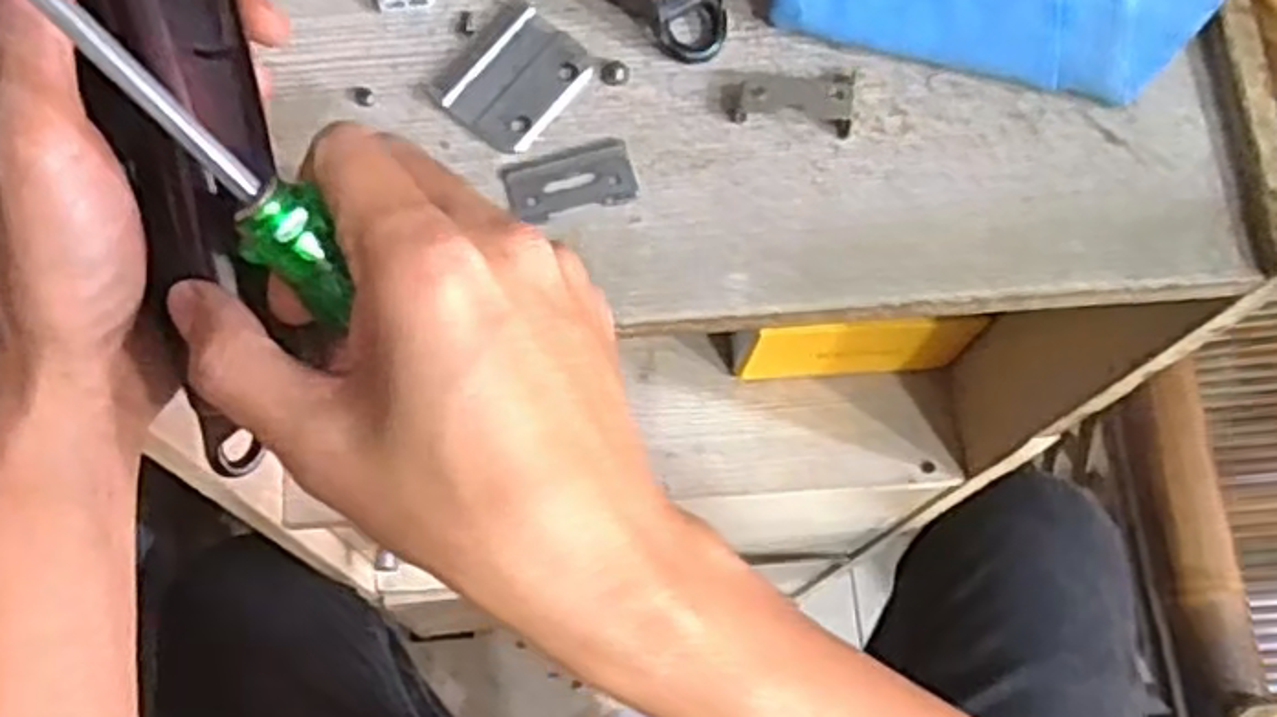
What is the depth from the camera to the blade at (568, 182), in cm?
36.5
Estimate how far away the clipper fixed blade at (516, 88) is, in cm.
37.2
